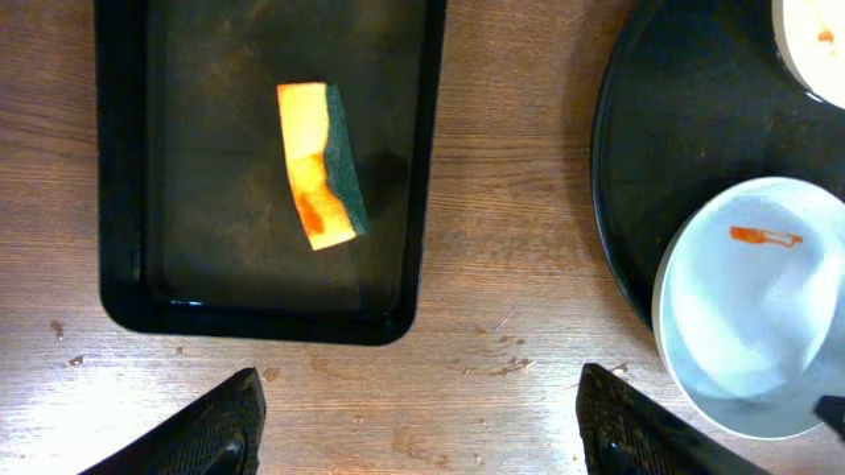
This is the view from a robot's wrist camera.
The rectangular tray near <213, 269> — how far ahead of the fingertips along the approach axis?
Around 18.0 cm.

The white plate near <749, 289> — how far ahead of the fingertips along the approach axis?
Around 20.7 cm.

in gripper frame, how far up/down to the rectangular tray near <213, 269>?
Down: 7.5 cm.

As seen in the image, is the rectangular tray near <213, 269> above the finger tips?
Yes.

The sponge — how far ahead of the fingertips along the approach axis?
Around 16.8 cm.

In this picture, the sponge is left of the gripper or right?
Left.

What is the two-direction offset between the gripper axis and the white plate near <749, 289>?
Right: 25.2 cm / down: 10.8 cm.

